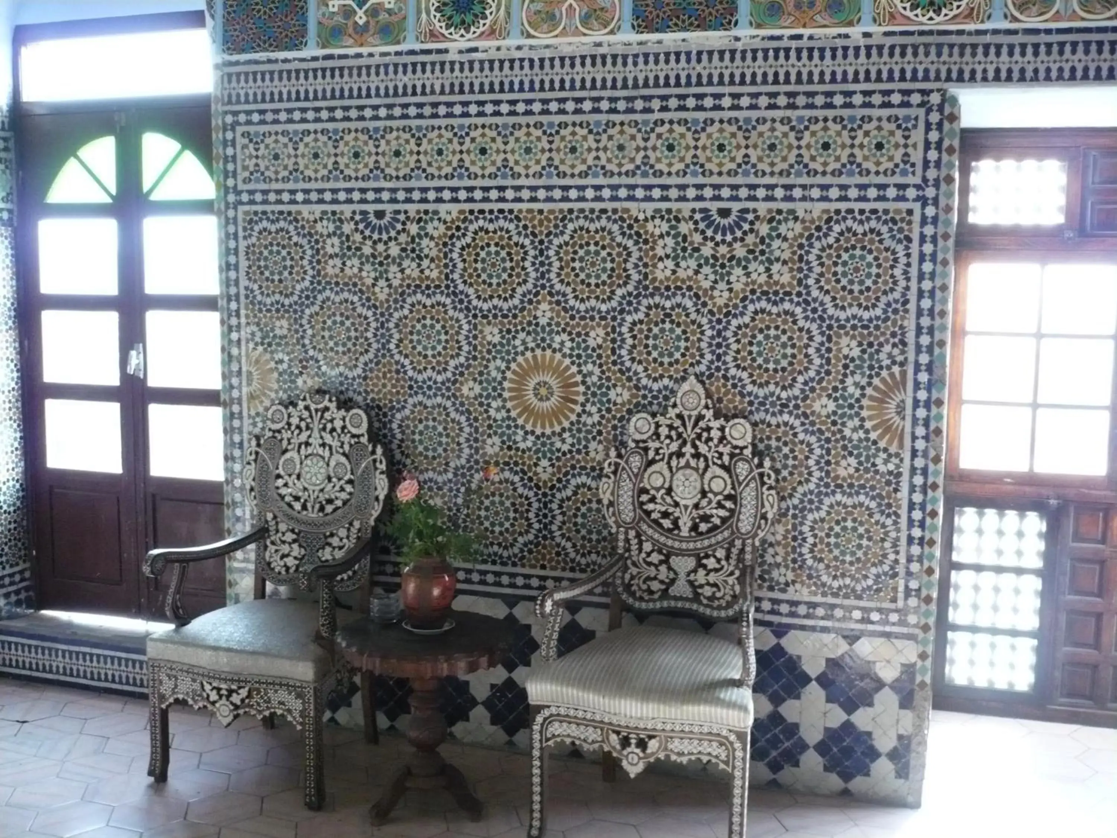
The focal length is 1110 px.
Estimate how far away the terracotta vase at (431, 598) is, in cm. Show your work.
Opposite edges: (428, 558), (428, 629)
Real size: about 23.2 cm
Size in pixels = 629 - 558 = 71 px
Distance from the camera = focal length * real size / size in pixels = 1110 * 23.2 / 71 = 362.7 cm
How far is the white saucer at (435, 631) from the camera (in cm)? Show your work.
Opposite edges: (402, 626), (456, 623)
Real size: about 17.6 cm
Size in pixels = sqrt((456 - 402)^2 + (626 - 623)^2) = 54 px
Distance from the camera = focal length * real size / size in pixels = 1110 * 17.6 / 54 = 361.8 cm
